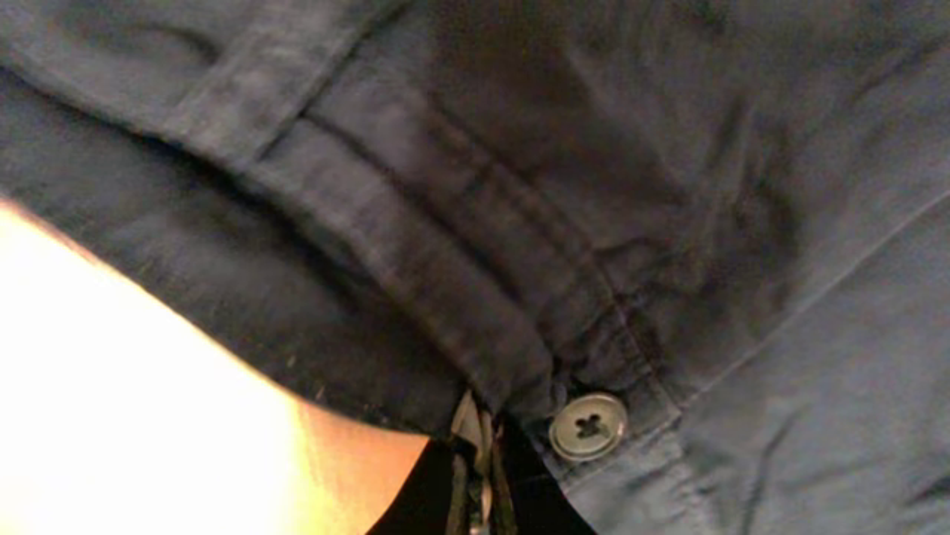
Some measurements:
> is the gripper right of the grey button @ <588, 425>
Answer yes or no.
No.
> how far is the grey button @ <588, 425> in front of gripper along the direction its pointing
1.9 cm.
